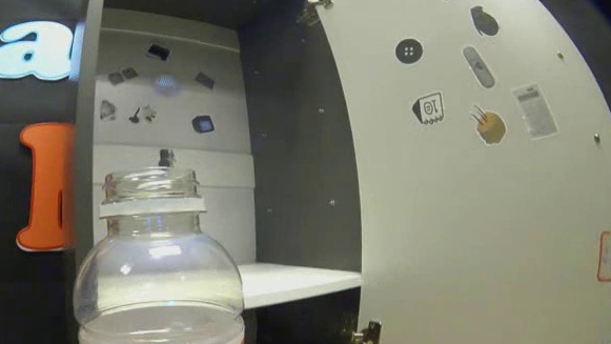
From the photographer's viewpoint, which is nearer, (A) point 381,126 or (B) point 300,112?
(A) point 381,126

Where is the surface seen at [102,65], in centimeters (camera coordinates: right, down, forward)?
(-35.0, -24.6, 52.2)

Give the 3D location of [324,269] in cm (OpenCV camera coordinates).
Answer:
(3.5, 16.5, 50.0)

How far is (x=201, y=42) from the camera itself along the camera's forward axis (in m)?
0.685

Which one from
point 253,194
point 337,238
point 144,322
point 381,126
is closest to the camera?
point 144,322

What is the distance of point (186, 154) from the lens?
57.6 cm

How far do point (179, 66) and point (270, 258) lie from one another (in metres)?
0.467

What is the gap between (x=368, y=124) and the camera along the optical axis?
1.525ft

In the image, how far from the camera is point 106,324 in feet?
0.250

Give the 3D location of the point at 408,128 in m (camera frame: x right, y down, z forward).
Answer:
(0.135, -0.064, 0.414)

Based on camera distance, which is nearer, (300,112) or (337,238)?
(337,238)

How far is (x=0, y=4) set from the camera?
541 millimetres

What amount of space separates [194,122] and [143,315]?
0.576m

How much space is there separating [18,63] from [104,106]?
0.352 metres

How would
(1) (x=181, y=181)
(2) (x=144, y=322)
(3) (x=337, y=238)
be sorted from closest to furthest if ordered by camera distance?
(2) (x=144, y=322) < (1) (x=181, y=181) < (3) (x=337, y=238)

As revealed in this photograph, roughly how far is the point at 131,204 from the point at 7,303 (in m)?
0.636

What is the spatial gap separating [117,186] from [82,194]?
5.62 inches

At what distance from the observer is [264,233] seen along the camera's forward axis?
2.034 feet

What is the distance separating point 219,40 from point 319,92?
32.9 centimetres

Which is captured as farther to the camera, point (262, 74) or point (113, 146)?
point (262, 74)

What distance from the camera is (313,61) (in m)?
0.566

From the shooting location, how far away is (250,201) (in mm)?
642

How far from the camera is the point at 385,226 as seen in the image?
42.4 centimetres
